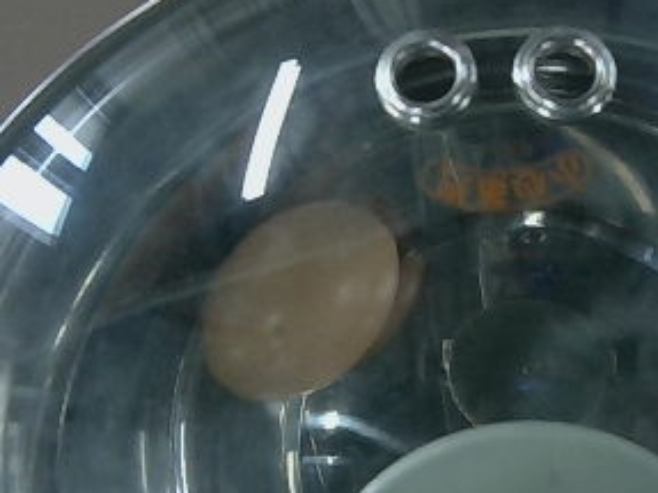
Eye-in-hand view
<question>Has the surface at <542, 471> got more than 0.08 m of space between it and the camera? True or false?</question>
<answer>True</answer>
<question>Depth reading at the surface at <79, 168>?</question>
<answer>~0.206 m</answer>
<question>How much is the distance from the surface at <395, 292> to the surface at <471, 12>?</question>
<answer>~0.066 m</answer>
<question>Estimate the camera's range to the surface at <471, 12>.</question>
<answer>~0.203 m</answer>
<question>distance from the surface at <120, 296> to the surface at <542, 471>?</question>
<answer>~0.105 m</answer>
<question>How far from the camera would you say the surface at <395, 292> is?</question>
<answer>~0.236 m</answer>
